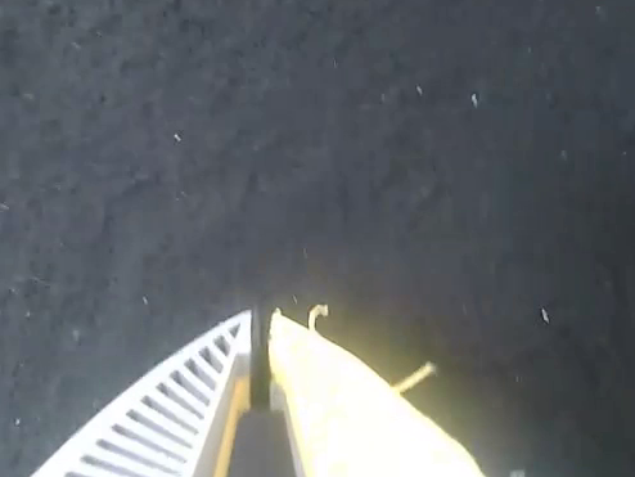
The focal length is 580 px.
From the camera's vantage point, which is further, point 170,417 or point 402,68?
point 402,68

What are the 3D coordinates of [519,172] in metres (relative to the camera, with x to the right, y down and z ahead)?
(0.057, -0.018, 0.166)

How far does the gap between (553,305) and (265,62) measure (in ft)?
0.35

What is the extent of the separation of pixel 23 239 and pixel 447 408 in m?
0.12

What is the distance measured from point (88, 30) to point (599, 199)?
0.526 ft

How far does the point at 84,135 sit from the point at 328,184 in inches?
2.88

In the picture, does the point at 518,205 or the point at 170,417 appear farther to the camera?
the point at 518,205

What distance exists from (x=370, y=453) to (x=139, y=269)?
0.09 meters

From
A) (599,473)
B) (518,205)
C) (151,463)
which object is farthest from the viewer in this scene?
(518,205)

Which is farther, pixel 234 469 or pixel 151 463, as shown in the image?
pixel 234 469

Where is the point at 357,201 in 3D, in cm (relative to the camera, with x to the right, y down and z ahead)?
(1.1, -1.0, 16.4)

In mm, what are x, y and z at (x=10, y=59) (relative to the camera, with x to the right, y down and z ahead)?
(-94, -55, 180)

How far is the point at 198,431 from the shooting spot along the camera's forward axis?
0.09 metres

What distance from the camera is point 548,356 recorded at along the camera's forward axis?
0.15 m

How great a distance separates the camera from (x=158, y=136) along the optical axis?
171 mm

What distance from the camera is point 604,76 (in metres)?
0.17

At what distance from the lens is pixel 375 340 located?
153 millimetres

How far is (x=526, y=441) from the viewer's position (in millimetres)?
145

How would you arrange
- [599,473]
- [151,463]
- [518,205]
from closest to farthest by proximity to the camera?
[151,463] → [599,473] → [518,205]

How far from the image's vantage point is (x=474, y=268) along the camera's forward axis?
15.8 centimetres

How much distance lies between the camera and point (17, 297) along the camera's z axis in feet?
0.52

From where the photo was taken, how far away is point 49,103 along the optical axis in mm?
175

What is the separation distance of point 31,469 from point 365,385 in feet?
0.31
